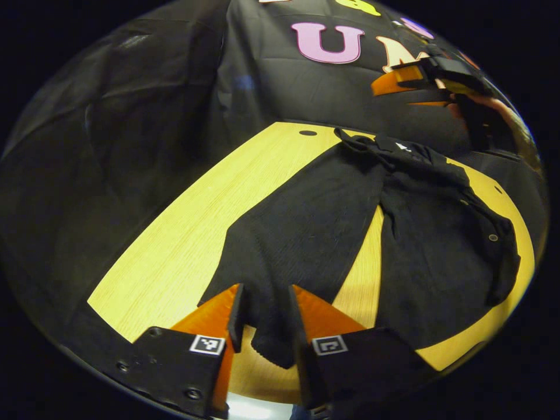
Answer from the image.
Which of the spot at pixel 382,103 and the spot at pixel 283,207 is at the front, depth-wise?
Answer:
spot at pixel 283,207
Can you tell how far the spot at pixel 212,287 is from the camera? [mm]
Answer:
142
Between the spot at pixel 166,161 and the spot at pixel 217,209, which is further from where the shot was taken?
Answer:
spot at pixel 166,161
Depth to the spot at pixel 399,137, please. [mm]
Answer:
599
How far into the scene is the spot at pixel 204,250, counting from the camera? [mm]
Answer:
175
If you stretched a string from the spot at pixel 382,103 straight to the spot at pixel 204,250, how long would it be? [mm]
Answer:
805
